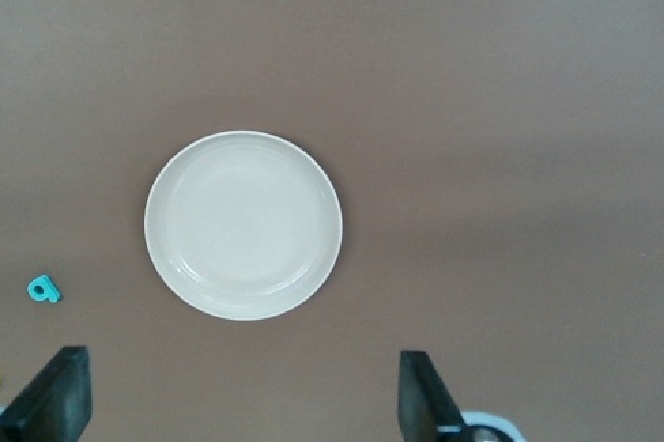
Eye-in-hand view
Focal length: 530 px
At which pixel can you see a beige plate, and how far away, in inches?
Answer:
245,225, 21.6 in
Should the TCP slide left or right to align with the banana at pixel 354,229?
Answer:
I can't find the banana in this picture.
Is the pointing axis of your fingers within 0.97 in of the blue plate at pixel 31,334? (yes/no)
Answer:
No blue plate in view, so I can't say.
